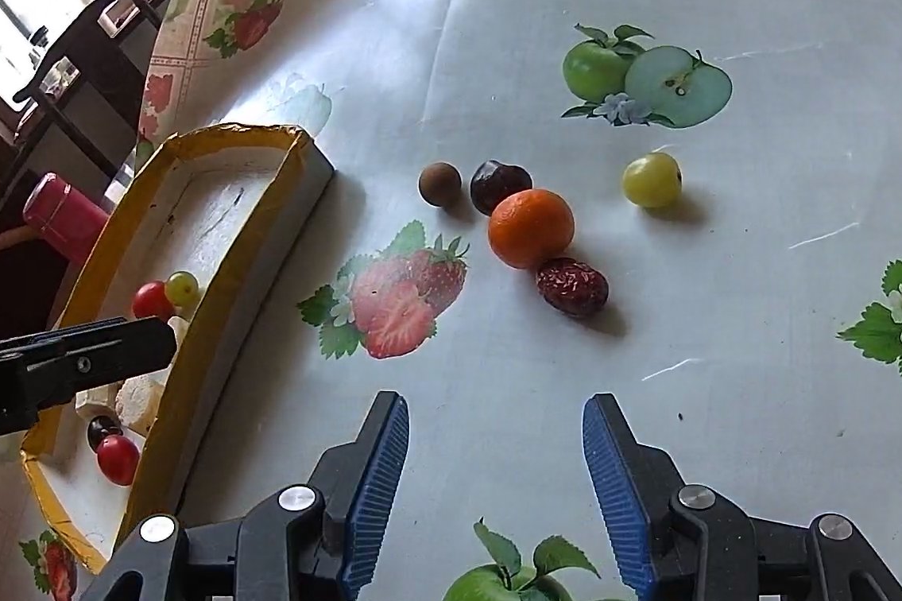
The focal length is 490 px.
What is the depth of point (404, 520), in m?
0.172
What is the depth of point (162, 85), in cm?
39.4
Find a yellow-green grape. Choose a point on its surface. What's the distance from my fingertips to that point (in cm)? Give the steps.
Where the fingertips would meet: pixel (496, 414), depth: about 12.9 cm
Yellow-green grape: pixel (653, 178), depth: about 19.5 cm
Forward = object depth - fingertip depth = 19.5 - 12.9 = 6.6 cm
Right of the fingertips: about 6.7 cm
Down from the fingertips: about -7.9 cm
Total distance = sqrt(forward^2 + right^2 + down^2) = sqrt(6.6^2 + 6.7^2 + (-7.9)^2) = 12.3 cm
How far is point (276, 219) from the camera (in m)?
0.257
